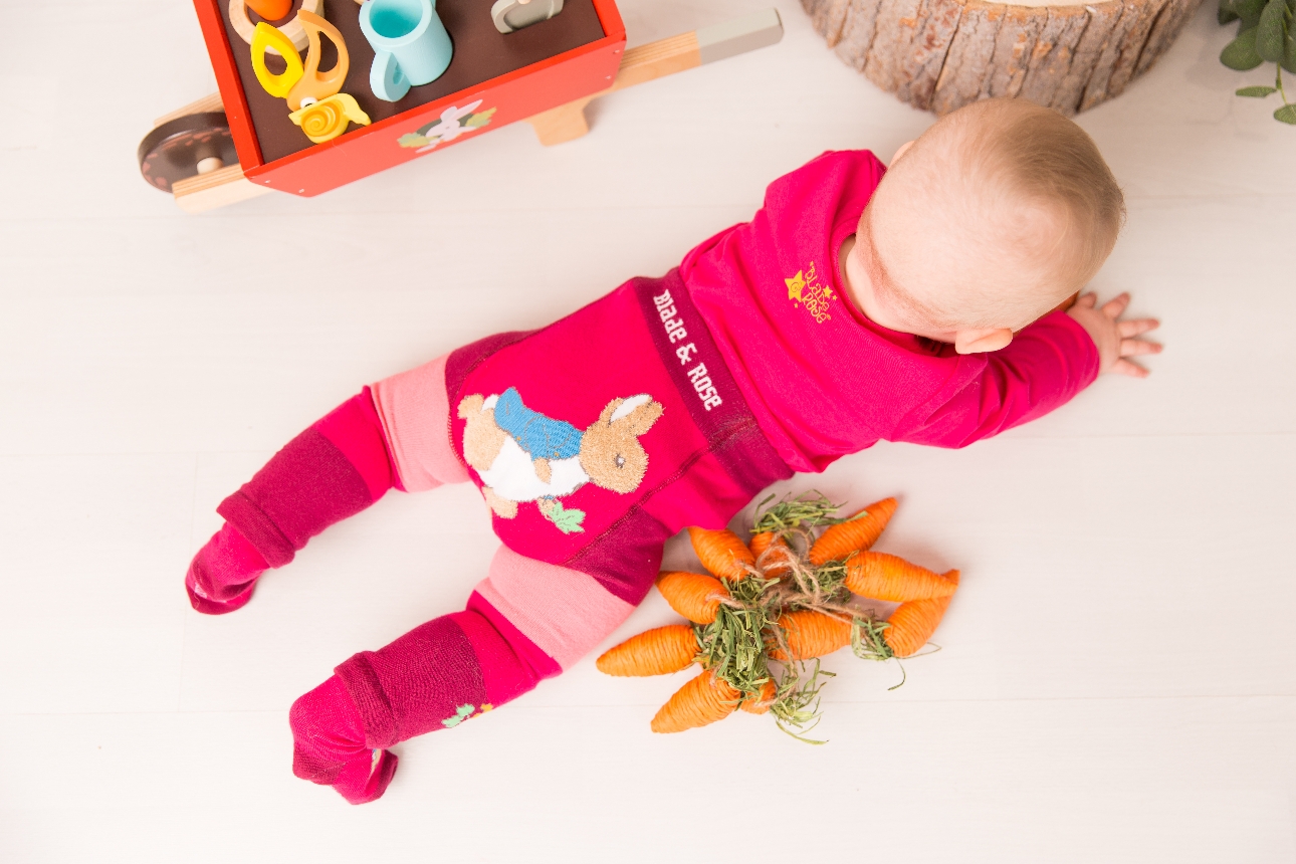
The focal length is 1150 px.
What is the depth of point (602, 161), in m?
0.856
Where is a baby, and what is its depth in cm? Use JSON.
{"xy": [698, 404], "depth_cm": 71.0}
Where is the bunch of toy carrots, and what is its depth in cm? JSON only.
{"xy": [782, 613], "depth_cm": 78.0}
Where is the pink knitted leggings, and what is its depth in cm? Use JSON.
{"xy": [423, 654], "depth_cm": 72.9}
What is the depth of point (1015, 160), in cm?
55.2
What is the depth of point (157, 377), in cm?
83.3
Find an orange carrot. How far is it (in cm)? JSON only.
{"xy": [894, 578], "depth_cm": 76.5}
